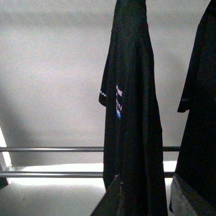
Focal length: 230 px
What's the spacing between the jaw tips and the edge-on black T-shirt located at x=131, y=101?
9.4 inches.
